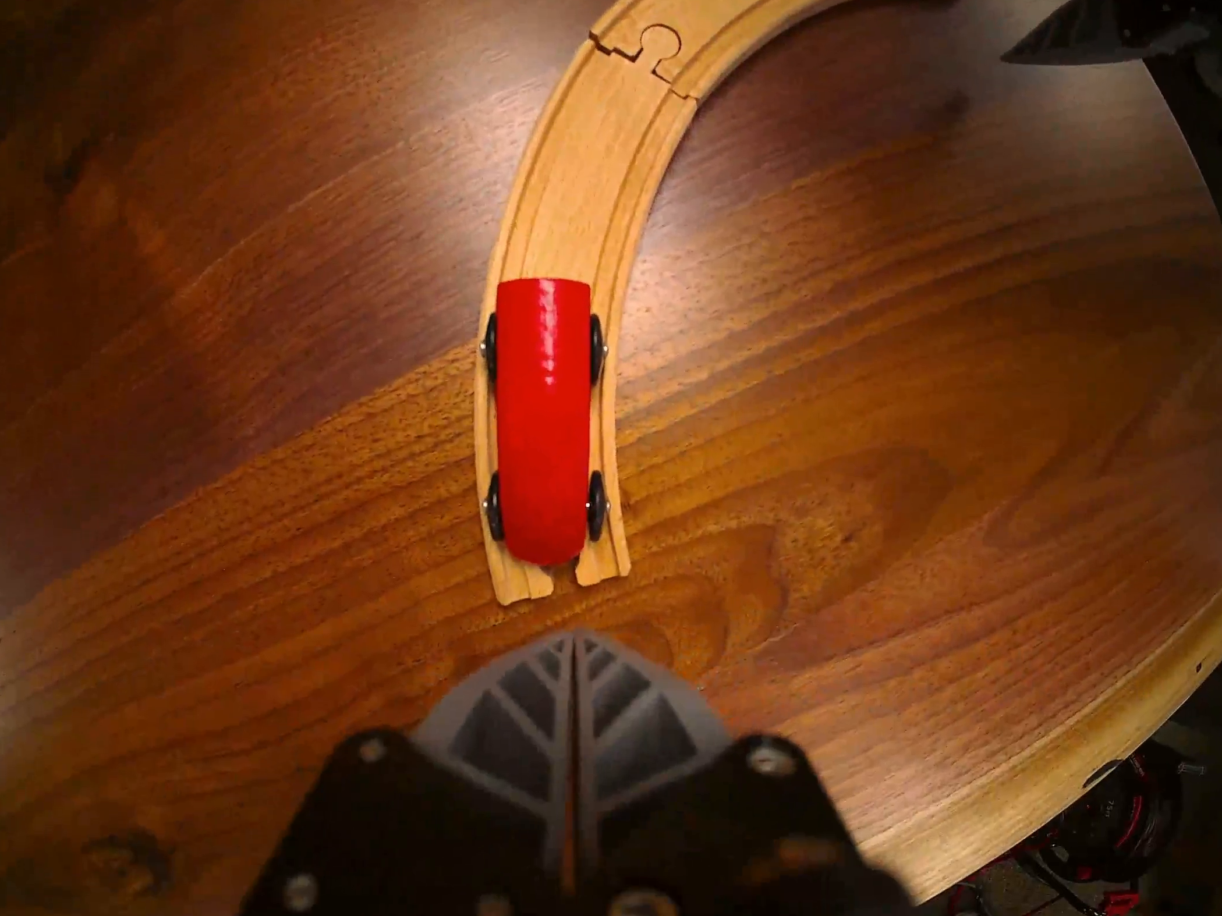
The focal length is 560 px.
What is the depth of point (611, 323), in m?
0.159
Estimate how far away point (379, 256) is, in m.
0.166
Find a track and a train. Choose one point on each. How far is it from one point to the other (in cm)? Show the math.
Track: pixel (580, 181), depth ≈ 15.7 cm
Train: pixel (544, 425), depth ≈ 13.9 cm
Difference across the image ≈ 7.3 cm
Depth difference = 15.7 − 13.9 = 1.8 cm
Straight-line distance = √(difference across the image² + depth difference²) = √(7.3² + 1.8²) = 7.5 cm
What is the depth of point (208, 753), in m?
0.173
